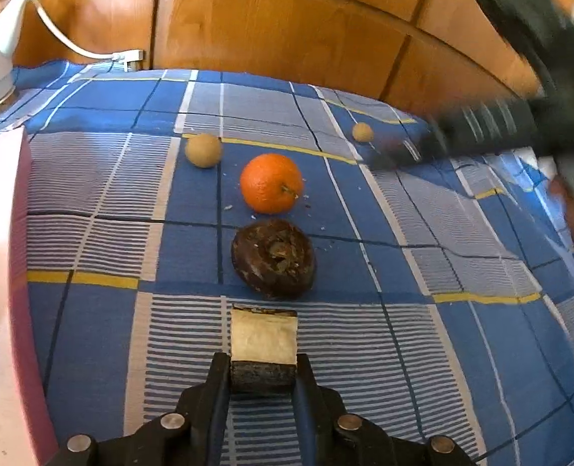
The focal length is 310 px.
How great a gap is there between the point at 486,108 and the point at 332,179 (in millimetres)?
172

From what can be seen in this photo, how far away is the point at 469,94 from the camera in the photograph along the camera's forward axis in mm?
512

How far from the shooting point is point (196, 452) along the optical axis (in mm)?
56

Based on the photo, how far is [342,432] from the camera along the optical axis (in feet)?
0.21

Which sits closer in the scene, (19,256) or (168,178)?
(19,256)

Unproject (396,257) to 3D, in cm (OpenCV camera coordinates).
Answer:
(7.8, 1.6, 21.2)

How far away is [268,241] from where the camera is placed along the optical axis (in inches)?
6.06

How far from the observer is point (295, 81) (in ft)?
1.53

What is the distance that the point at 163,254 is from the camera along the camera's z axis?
156 millimetres

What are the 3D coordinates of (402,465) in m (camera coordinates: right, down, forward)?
(0.030, 0.054, 0.056)

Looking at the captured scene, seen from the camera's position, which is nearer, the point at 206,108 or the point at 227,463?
the point at 227,463

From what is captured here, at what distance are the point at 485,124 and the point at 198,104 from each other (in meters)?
0.28

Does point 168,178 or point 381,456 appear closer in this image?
point 381,456

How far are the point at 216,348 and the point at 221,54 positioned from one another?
439 mm

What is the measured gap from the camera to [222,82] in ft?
1.20

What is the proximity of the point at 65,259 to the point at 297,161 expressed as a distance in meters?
0.20

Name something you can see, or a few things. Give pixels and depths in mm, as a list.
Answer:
- checked blue cloth (362, 358): 145 mm
- dark brown round fruit (274, 259): 146 mm

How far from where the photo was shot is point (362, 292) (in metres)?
0.18
